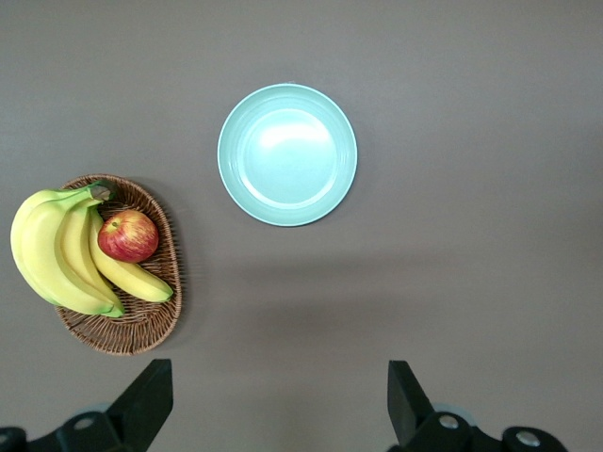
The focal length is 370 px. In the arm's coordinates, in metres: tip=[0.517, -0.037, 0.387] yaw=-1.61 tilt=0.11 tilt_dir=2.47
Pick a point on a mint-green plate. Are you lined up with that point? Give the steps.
Mint-green plate: pixel (287, 153)
Spot straight below the gripper: (314, 226)
Gap right in the image ≈ -0.036 m
Gap up in the image ≈ 0.108 m
Image right, in the arm's axes = (cos(yaw), sin(yaw)) = (cos(-1.61), sin(-1.61)) = (-0.039, -0.999)
Image up, in the arm's axes = (-sin(yaw), cos(yaw)) = (0.999, -0.039)
Move = gap right · image right + gap up · image up = -0.036 · (-0.039, -0.999) + 0.108 · (0.999, -0.039) = (0.109, 0.032) m
Target = tip + move = (0.517, -0.037) + (0.109, 0.032) = (0.626, -0.005) m
Length of the move = √(0.109² + 0.032²) = 0.114 m
Lined up (within 0.02 m)? 0.114 ≥ 0.02, so no
